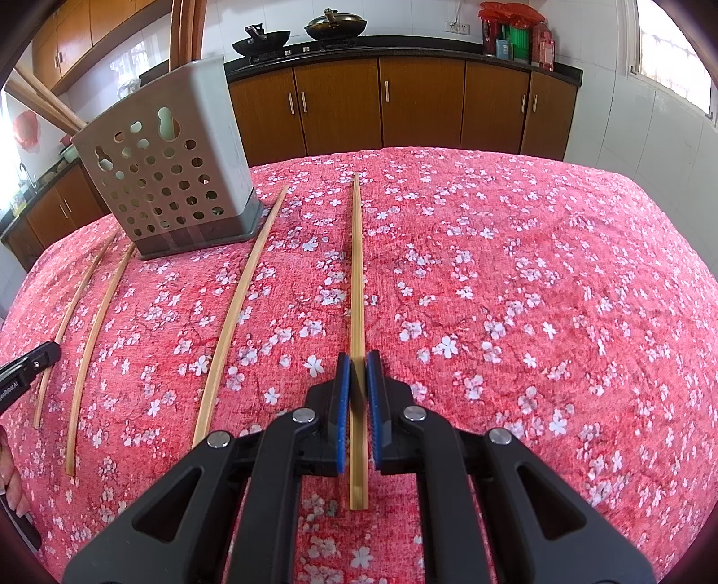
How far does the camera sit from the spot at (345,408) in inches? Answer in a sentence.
The camera's distance to the spot at (345,408) comes out to 3.3 in.
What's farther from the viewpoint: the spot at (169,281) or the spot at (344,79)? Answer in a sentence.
Comparing how far the spot at (169,281) and the spot at (344,79) are from the camera, the farther is the spot at (344,79).
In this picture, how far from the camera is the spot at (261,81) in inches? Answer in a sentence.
The range from the camera to the spot at (261,81) is 36.5 in.
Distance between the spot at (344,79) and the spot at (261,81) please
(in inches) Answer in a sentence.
The real-world distance between the spot at (344,79) and the spot at (261,81) is approximately 14.9 in.
